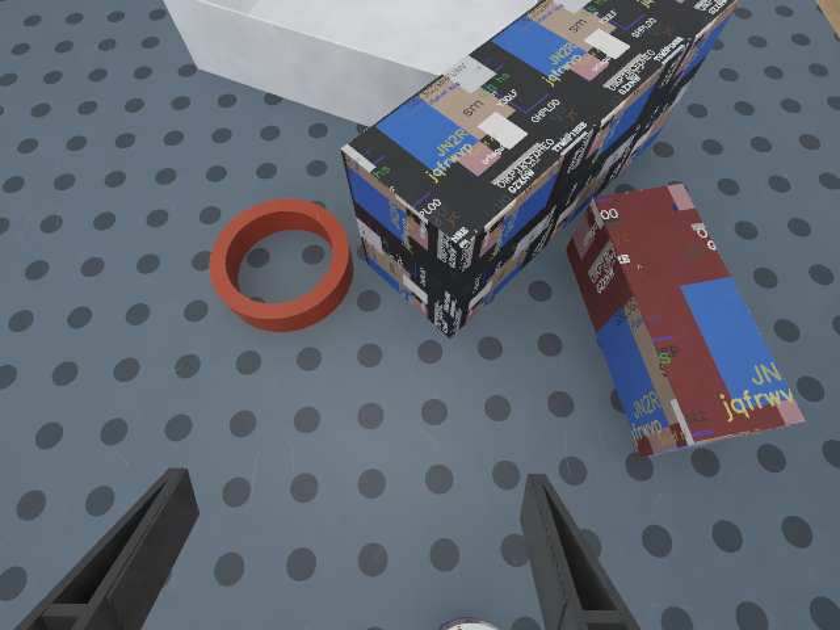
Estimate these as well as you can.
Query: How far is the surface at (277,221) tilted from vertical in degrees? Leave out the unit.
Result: 0
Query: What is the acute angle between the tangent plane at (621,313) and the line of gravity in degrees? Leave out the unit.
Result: 0
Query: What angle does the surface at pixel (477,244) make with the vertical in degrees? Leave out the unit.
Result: 1
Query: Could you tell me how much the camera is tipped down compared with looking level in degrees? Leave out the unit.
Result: 66
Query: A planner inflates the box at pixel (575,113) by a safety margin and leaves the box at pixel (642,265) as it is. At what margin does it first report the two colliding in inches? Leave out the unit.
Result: 0.5
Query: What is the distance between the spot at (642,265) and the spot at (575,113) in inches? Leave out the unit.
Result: 3.8
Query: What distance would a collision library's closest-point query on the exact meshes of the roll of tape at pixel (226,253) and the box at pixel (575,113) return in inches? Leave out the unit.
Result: 0.4
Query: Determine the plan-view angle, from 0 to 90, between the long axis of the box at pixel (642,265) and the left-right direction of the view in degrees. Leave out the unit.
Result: 79
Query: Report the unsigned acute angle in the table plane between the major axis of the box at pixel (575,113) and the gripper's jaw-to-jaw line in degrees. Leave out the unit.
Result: 46
